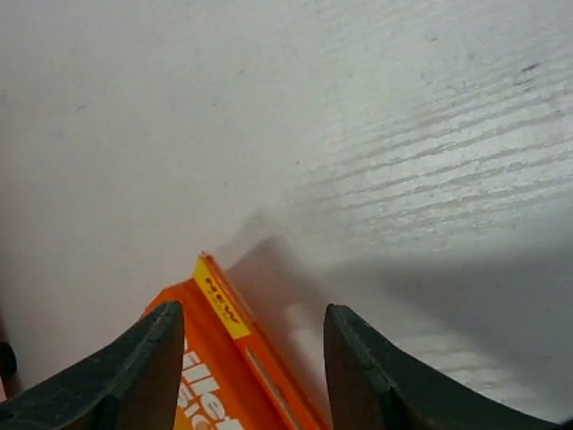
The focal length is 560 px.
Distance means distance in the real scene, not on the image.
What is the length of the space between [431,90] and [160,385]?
0.319 ft

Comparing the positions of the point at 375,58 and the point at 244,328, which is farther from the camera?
the point at 244,328

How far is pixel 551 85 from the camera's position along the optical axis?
12.9 centimetres

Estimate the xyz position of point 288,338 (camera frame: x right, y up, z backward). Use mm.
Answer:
(1, -41, -183)

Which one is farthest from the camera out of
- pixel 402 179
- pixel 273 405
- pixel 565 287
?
pixel 273 405

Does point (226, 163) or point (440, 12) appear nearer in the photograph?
point (440, 12)

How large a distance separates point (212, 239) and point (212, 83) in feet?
0.18

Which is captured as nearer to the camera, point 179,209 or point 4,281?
point 179,209

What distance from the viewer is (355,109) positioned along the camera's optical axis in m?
0.16

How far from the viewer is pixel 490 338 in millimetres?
144

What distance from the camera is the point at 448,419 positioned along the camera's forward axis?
0.07 metres

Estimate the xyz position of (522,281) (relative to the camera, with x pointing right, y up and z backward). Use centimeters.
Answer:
(5.7, -1.6, -13.8)

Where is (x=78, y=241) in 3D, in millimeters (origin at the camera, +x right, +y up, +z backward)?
(-95, -12, -249)

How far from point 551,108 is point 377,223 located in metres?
0.05

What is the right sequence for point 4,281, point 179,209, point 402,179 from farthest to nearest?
point 4,281
point 179,209
point 402,179

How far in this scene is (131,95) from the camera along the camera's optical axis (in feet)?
0.70

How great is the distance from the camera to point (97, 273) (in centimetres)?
24.3

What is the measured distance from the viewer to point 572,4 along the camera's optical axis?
12.5 centimetres

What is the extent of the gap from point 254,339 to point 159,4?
0.401 feet

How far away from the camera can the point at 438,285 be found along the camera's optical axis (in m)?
0.15

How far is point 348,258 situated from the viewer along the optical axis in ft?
0.55

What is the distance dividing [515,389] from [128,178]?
0.16m

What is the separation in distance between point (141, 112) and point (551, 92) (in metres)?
0.14
